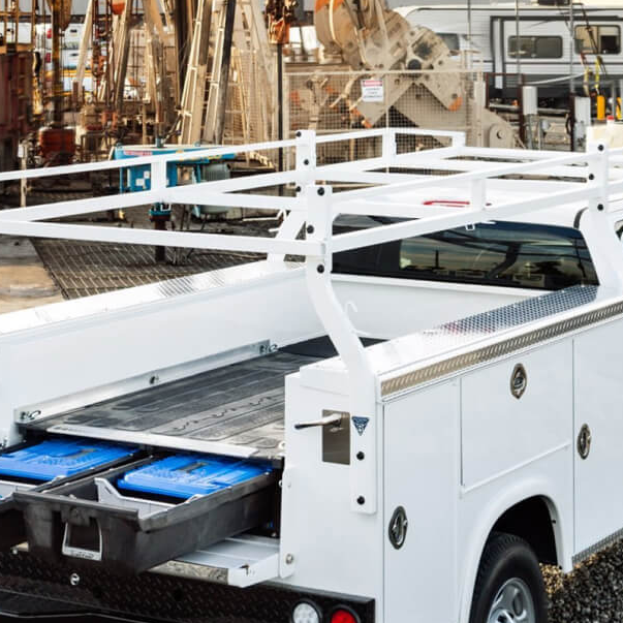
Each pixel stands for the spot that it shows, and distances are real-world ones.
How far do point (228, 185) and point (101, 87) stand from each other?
25.3m

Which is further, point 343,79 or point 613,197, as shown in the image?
point 343,79

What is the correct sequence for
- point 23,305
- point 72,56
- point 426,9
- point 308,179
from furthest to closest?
point 72,56
point 426,9
point 23,305
point 308,179

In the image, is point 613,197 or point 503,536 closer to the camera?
point 503,536

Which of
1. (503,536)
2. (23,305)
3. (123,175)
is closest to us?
(503,536)

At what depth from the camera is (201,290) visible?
6448 mm

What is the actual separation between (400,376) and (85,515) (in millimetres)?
1005

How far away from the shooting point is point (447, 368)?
16.1ft

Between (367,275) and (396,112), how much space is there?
55.5 ft

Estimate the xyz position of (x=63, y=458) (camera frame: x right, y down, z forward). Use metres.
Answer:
(-0.84, 0.50, 5.29)

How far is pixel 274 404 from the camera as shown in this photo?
19.2ft

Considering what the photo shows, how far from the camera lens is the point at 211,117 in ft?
68.0

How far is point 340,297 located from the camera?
23.7ft

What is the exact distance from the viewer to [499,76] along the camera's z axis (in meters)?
37.1

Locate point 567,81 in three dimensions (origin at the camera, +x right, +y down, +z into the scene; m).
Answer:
(5.83, -5.24, 35.61)

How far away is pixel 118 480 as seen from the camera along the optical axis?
16.5 ft

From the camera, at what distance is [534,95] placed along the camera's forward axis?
85.5ft

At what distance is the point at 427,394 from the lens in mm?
4794

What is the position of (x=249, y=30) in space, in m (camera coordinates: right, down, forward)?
(-0.89, -4.05, 22.60)

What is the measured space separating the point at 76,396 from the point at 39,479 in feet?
2.28

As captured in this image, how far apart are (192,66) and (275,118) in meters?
1.38

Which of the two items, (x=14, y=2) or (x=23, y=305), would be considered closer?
(x=23, y=305)

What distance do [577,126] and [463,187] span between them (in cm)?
1693
